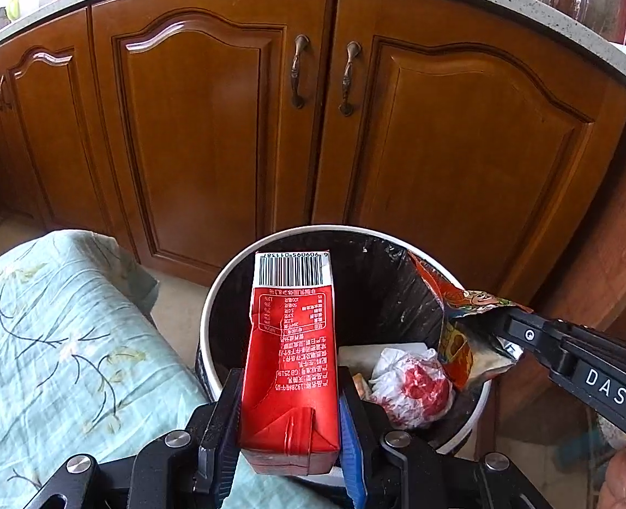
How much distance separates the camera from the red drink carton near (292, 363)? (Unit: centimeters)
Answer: That's 10.7 centimeters.
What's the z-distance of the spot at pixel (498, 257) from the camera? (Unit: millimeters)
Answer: That's 522 millimeters.
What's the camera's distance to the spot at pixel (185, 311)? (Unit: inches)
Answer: Its depth is about 30.8 inches.
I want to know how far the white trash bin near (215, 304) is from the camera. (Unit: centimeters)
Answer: 21.0 centimeters from the camera.
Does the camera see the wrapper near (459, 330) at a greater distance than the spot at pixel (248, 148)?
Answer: No.
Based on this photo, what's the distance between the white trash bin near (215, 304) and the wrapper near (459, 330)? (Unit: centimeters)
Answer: They're about 14.8 centimeters apart.
